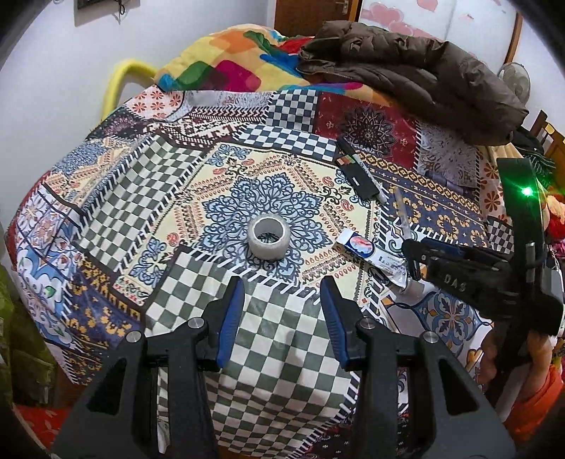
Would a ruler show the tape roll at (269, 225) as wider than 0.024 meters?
Yes

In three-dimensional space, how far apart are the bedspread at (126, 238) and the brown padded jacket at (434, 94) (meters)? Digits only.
0.524

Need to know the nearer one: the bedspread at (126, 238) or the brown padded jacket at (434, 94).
bedspread

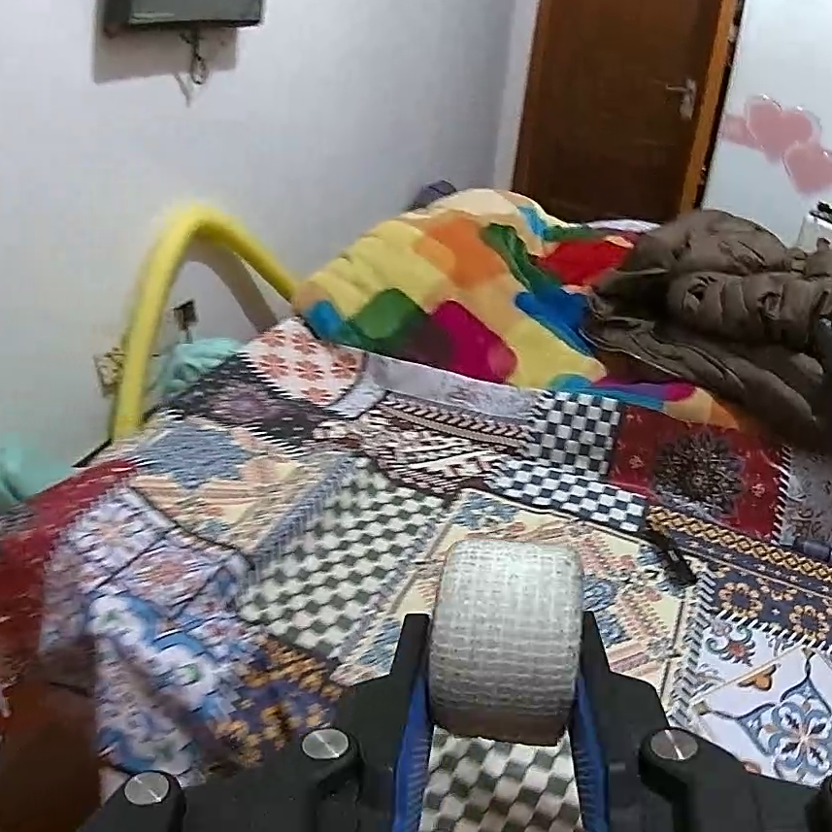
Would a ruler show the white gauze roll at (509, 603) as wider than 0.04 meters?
No

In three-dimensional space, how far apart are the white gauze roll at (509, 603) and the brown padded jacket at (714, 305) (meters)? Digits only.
0.671

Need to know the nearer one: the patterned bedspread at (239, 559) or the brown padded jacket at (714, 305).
patterned bedspread

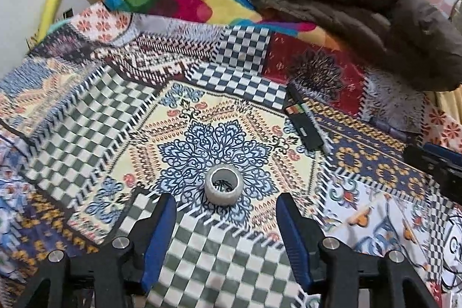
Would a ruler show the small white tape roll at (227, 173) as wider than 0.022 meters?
Yes

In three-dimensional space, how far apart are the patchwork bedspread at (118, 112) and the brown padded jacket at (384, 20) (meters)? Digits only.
0.479

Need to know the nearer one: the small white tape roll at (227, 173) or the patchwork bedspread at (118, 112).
small white tape roll

